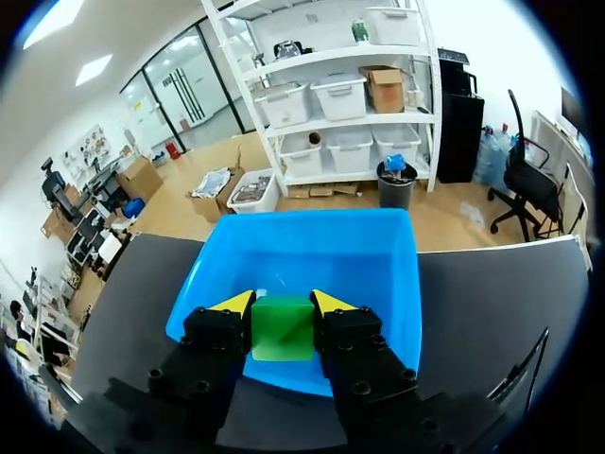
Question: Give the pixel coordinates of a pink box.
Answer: Not visible.

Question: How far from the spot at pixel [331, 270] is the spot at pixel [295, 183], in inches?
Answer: 51.1

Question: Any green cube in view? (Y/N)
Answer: Y.

